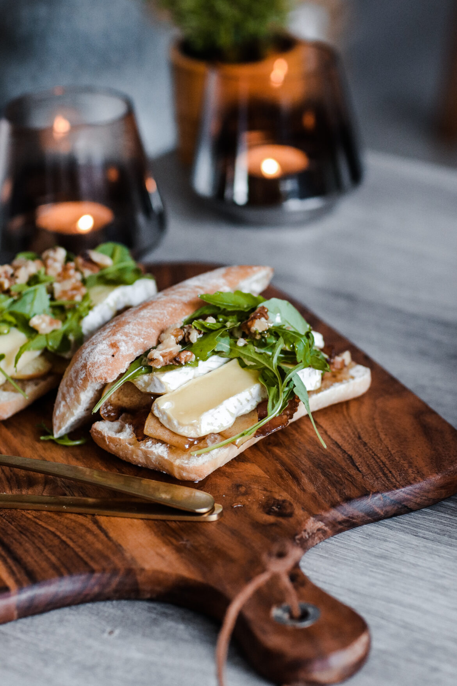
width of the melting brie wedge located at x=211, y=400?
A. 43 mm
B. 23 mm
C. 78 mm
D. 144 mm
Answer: B. 23 mm
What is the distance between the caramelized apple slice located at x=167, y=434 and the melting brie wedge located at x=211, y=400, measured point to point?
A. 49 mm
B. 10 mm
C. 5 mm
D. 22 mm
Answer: D. 22 mm
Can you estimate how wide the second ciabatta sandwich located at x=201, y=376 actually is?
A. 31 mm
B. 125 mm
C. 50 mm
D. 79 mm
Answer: D. 79 mm
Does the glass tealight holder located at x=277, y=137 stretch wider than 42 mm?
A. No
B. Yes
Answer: B. Yes
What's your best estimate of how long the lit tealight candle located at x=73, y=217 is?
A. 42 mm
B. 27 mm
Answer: A. 42 mm
